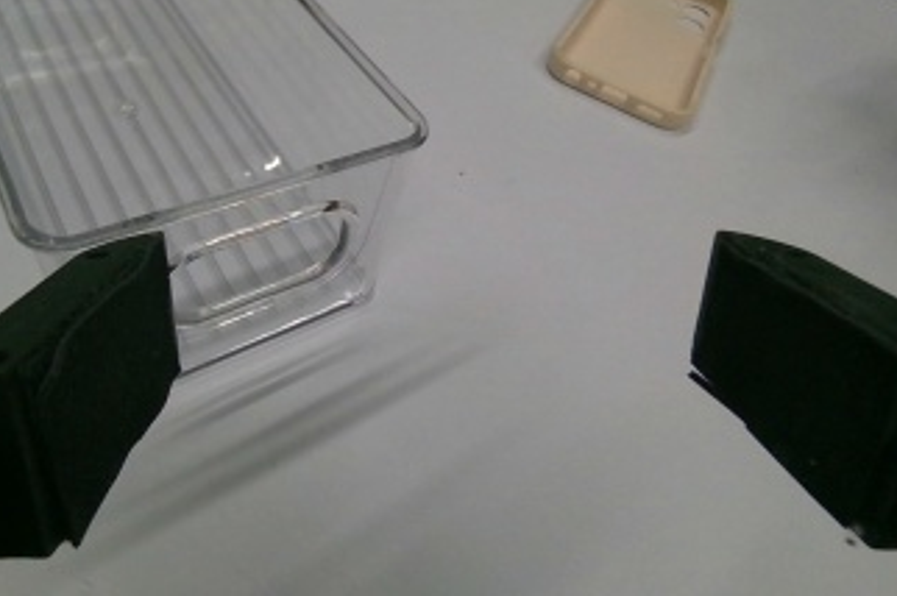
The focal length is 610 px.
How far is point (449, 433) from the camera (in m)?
0.183
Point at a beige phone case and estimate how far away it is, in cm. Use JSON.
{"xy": [633, 51], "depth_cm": 35.5}
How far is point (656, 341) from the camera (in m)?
0.221
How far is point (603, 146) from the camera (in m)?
0.292
